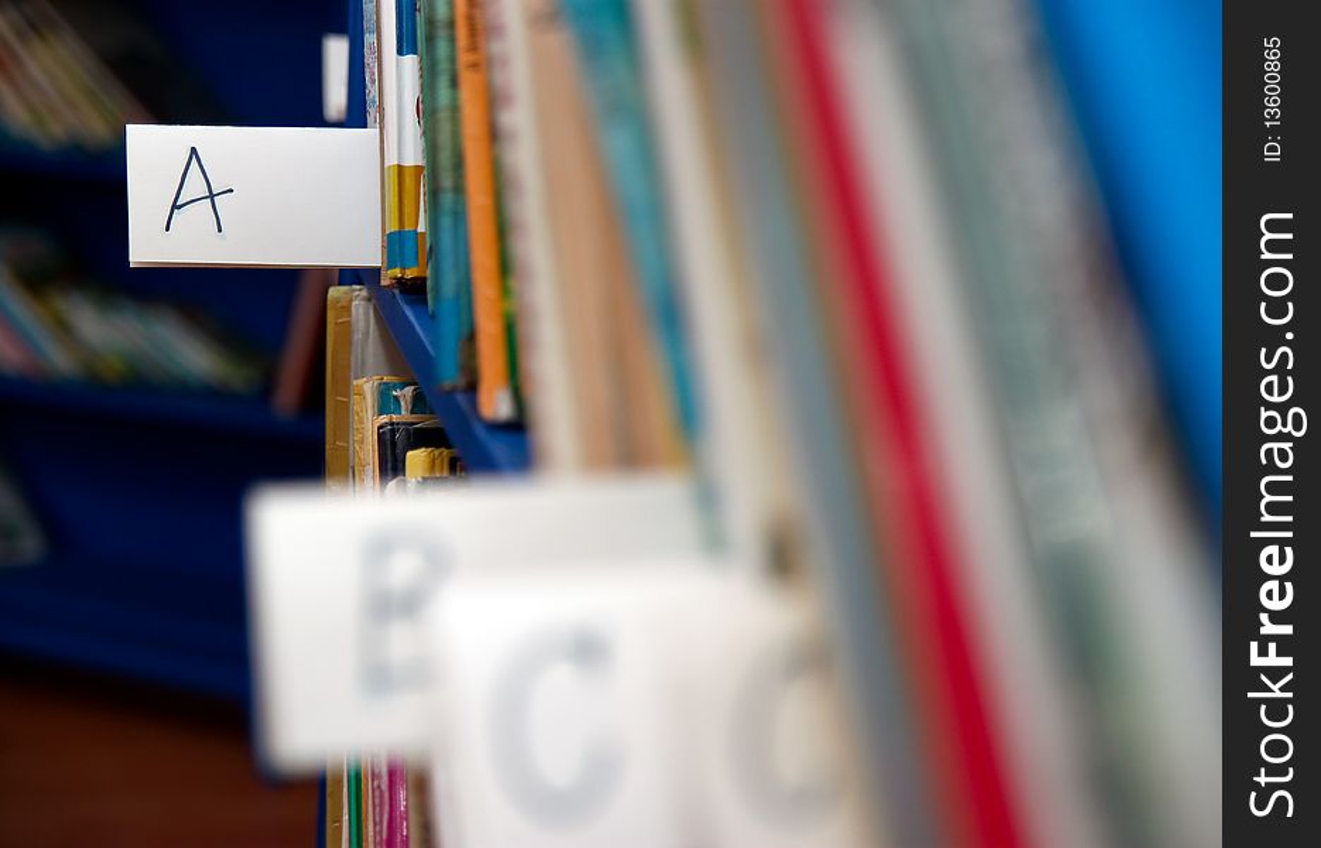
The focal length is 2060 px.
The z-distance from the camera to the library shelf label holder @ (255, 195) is 0.743 meters.
